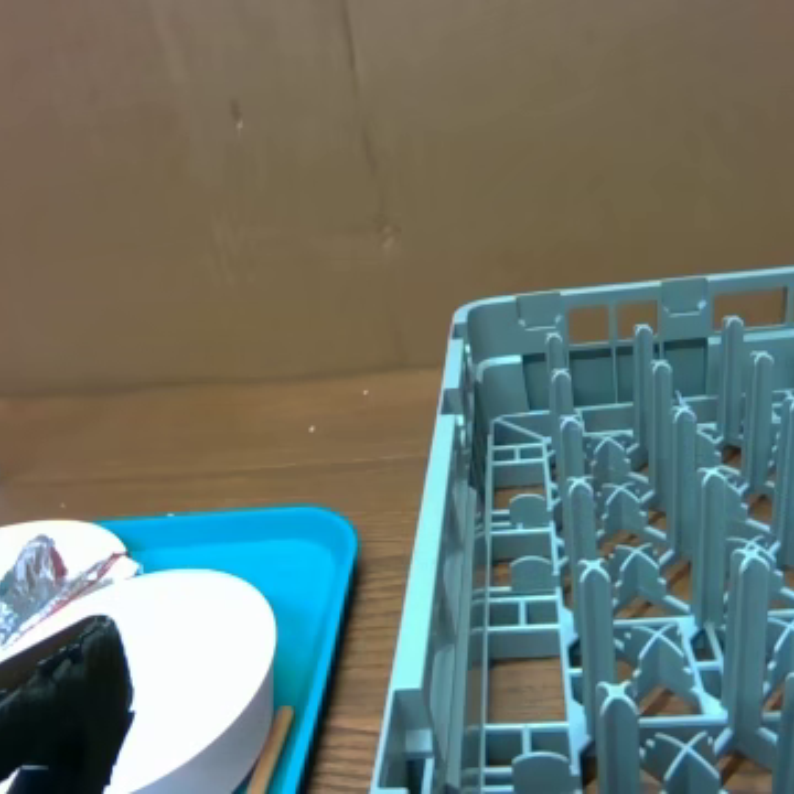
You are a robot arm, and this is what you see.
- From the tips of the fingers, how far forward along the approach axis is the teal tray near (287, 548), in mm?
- ~277 millimetres
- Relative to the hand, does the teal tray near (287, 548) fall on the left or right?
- left
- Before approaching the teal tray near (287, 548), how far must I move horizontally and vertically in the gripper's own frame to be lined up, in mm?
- left by 107 millimetres / down by 189 millimetres
